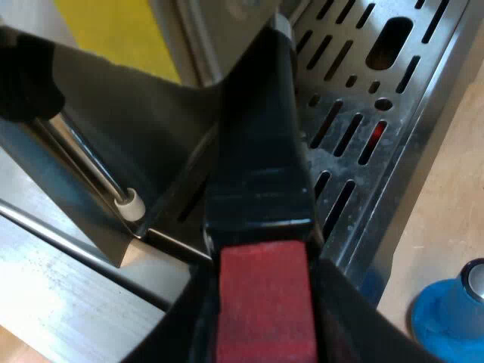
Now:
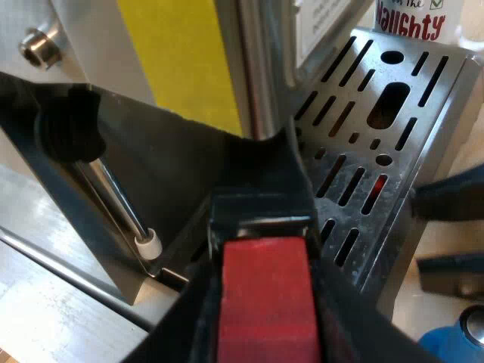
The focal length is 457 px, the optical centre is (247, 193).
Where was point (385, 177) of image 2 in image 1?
[384, 123]
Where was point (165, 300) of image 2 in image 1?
[154, 263]
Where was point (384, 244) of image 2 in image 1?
[382, 196]
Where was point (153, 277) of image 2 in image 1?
[140, 238]
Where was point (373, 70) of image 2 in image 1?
[373, 4]
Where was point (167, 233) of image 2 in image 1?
[151, 190]
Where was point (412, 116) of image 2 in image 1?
[415, 55]
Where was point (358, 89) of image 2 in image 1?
[357, 26]
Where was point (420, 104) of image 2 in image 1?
[423, 41]
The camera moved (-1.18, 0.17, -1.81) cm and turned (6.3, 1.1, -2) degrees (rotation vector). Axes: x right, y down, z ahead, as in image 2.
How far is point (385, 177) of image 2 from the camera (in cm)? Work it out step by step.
Match in image 1: (384, 123)
Lens distortion: small
With the camera's turn undone = (384, 123) rotated by (-6.3, -1.1, 2) degrees = (375, 179)
Disparity in x = 375 − 385 = -10 px
Pixels from centre = 375 − 247 = 128 px
Depth = (focal length × move right − pixels from centre × move ahead) ÷ disparity = (457 × (-1.18) − 128 × (-1.81)) ÷ (-10) = (-539.26 − (-231.68)) ÷ (-10) = -307.58 ÷ (-10) = 30.8 cm
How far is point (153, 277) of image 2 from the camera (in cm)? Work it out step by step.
Match in image 1: (140, 238)
Lens distortion: small
With the camera's turn undone = (140, 238) rotated by (-6.3, -1.1, 2) degrees = (126, 286)
Disparity in x = 126 − 153 = -27 px
Pixels from centre = 126 − 247 = -121 px
Depth = (focal length × move right − pixels from centre × move ahead) ÷ disparity = (457 × (-1.18) − (-121) × (-1.81)) ÷ (-27) = (-539.26 − 219.01) ÷ (-27) = -758.27 ÷ (-27) = 28.1 cm
